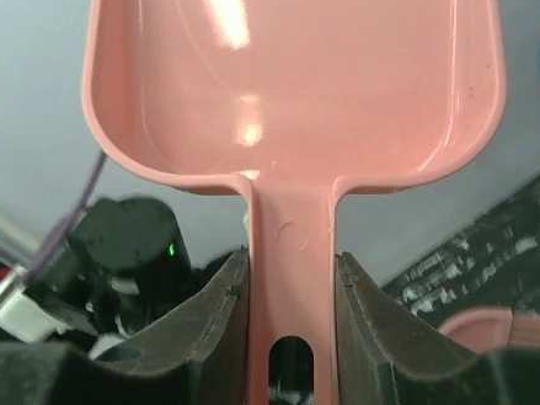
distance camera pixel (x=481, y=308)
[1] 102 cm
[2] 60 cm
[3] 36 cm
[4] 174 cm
[2] 60 cm
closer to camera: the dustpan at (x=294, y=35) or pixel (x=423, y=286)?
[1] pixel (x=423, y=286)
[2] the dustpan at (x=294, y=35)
[2] the dustpan at (x=294, y=35)
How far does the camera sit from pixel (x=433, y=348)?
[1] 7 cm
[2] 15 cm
[1] 7 cm
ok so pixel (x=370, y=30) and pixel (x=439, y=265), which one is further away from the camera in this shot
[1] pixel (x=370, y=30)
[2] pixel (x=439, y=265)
[2] pixel (x=439, y=265)
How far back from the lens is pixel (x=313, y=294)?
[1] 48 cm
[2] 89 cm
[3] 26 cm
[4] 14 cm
[4] 14 cm
